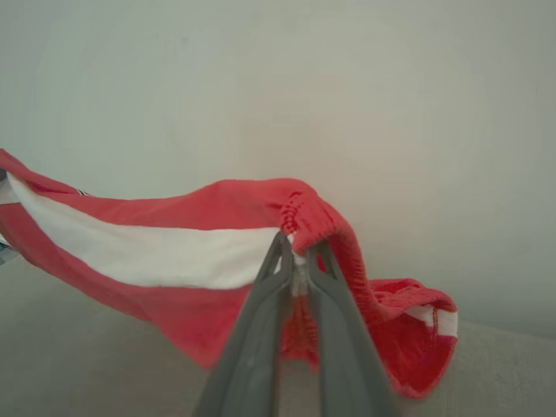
Q1. Check: pixel (319, 147) nearer than 20 inches to camera?
A1. Yes.

Q2. quick check: pixel (172, 133) or pixel (492, 197) closer to cam?
A2. Should be pixel (492, 197).

Q3. Depth of pixel (412, 150) from the viewer?
A3. Its depth is about 11.0 inches.

Q4. Find the depth of pixel (466, 342).
A4. 8.7 inches or so.

Q5. how far away is pixel (457, 114) from the camera in this shot
A5. 9.7 inches.

Q6. Estimate how far from the lens pixel (6, 397) is.
A6. Roughly 9.5 inches.

